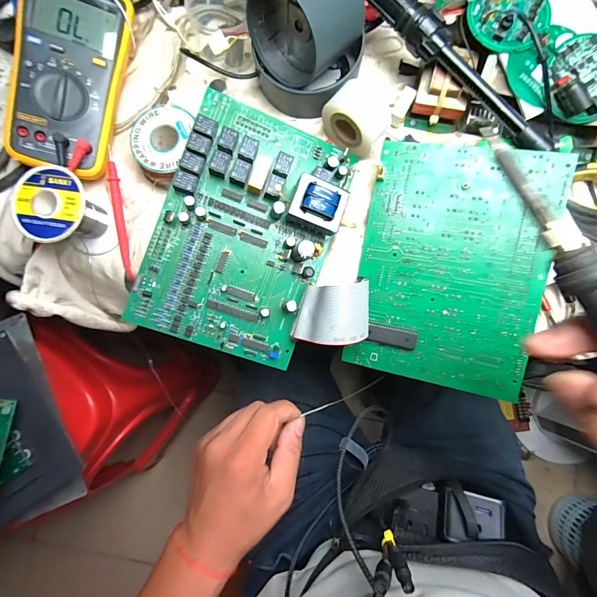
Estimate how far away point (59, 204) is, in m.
0.283
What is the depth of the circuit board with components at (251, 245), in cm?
30.7
